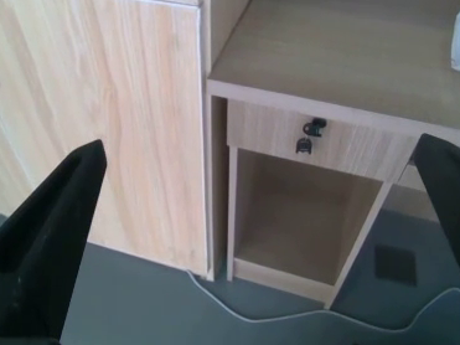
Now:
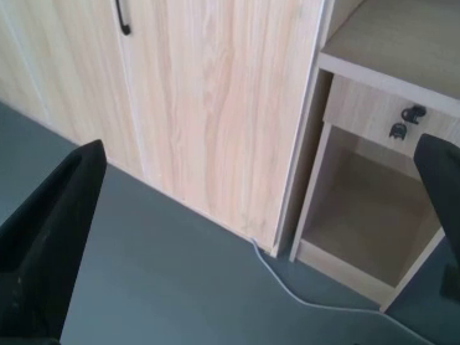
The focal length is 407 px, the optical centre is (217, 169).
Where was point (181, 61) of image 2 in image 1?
[62, 107]
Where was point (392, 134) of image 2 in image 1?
[299, 149]
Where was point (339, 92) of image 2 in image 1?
[236, 116]
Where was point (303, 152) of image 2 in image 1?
[215, 177]
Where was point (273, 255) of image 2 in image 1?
[210, 278]
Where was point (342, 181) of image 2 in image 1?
[264, 188]
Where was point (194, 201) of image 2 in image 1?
[115, 244]
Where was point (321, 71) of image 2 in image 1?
[214, 98]
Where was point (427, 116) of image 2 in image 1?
[328, 127]
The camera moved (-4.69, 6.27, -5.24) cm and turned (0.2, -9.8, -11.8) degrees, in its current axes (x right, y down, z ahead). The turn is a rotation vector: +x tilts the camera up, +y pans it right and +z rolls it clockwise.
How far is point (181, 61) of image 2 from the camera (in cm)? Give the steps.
Match in image 1: (62, 107)
Lens distortion: small
Corrected for the turn = (62, 107) rotated by (-0.2, 9.8, 11.8) degrees = (152, 89)
Shift in x = 152 − 181 = -29 px
Pixels from centre = 152 − 217 = -65 px
Depth = (focal length × move right − pixels from centre × move ahead) ÷ shift = (407 × (-4.69) − (-65) × (-5.24)) ÷ (-29) = (-1908.83 − 340.6) ÷ (-29) = -2249.43 ÷ (-29) = 77.6 cm
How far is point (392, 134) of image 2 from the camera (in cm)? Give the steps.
Match in image 1: (299, 149)
Lens distortion: small
Corrected for the turn = (299, 149) rotated by (-0.2, 9.8, 11.8) degrees = (377, 175)
Shift in y = 175 − 134 = 41 px
Pixels from centre = 175 − 169 = 6 px
Depth = (focal length × move down − pixels from centre × move ahead) ÷ shift = (407 × 6.27 − 6 × (-5.24)) ÷ 41 = (2551.89 − (-31.44)) ÷ 41 = 2583.33 ÷ 41 = 63.0 cm
